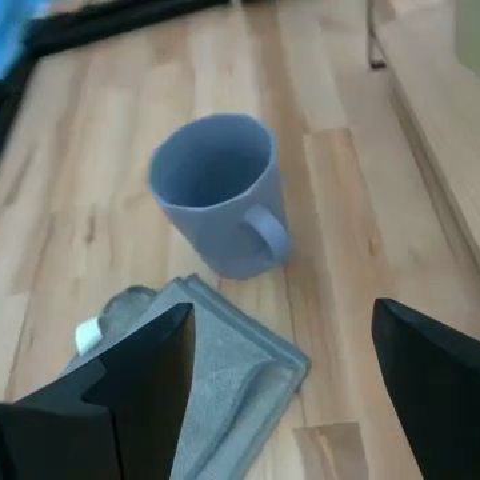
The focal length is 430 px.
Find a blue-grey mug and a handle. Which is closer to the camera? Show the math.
Blue-grey mug: at (215, 184), depth ≈ 34.3 cm
Handle: at (259, 218), depth ≈ 26.4 cm
Comparison: 26.4 < 34.3
Answer: handle
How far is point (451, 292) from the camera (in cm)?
29.6
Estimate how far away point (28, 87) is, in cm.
61.0
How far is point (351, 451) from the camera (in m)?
0.257
